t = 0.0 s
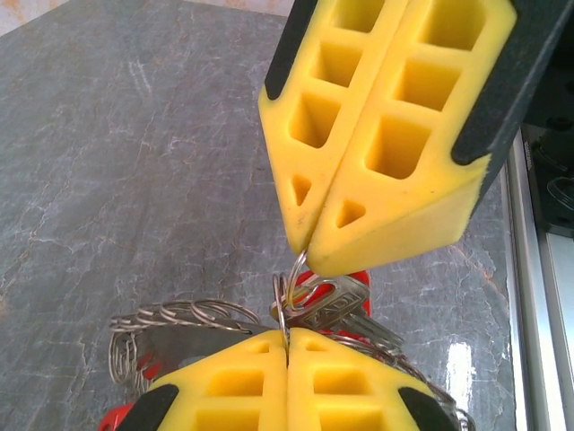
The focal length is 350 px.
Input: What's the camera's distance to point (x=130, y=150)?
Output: Approximately 36.8 cm.
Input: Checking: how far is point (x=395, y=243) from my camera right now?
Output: Approximately 7.4 cm.
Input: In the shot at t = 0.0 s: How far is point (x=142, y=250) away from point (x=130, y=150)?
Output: Approximately 13.2 cm.
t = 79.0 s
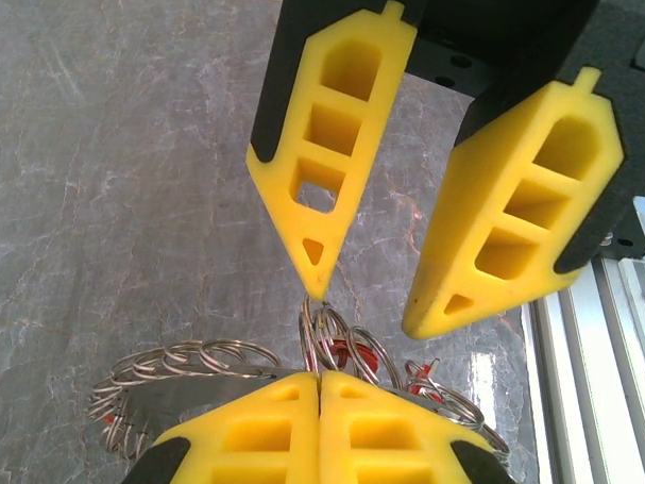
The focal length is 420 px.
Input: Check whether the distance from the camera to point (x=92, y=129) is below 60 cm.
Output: Yes.
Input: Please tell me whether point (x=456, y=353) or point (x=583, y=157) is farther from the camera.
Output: Point (x=456, y=353).
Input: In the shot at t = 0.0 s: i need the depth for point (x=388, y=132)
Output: Approximately 7.0 cm.
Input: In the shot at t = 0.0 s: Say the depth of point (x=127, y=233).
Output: Approximately 30.1 cm.
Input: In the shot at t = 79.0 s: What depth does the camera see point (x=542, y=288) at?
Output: Approximately 9.1 cm.
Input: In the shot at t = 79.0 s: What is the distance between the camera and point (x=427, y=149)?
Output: Approximately 38.4 cm.
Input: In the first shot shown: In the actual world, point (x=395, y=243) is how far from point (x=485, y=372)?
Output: Approximately 21.8 cm.
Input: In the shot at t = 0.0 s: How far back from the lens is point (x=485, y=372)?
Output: Approximately 23.3 cm.
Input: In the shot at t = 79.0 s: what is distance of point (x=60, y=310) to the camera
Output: Approximately 27.3 cm.
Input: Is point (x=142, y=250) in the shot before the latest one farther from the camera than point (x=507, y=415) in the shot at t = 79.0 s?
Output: Yes.
